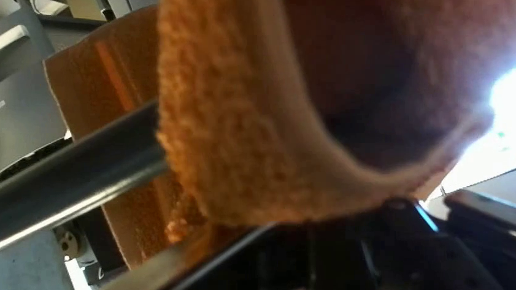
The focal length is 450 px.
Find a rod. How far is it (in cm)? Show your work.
Pixel: (115, 160)
Endpoints: (2, 183), (29, 235)
Span in pixels = sqrt((29 - 2)^2 + (235 - 183)^2) = 59 px
Real span ≈ 1.9 cm
Depth = focal length * real span / span in pixels = 450 * 1.9 / 59 = 14.5 cm
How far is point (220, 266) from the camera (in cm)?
9.8
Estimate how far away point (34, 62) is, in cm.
134.5
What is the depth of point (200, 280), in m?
0.094
